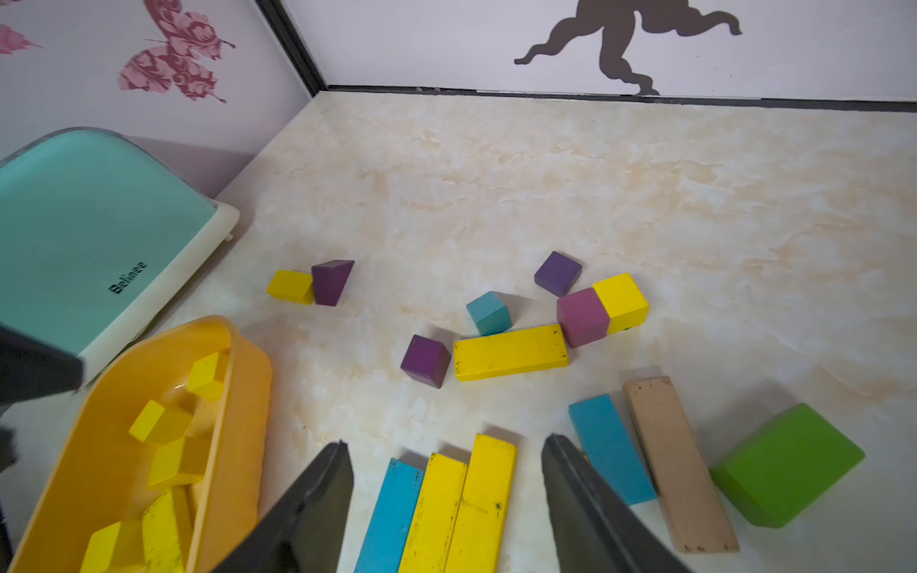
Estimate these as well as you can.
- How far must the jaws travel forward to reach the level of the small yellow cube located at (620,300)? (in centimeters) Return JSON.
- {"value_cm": 15.0}
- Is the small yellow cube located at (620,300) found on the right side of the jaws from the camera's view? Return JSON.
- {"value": true}
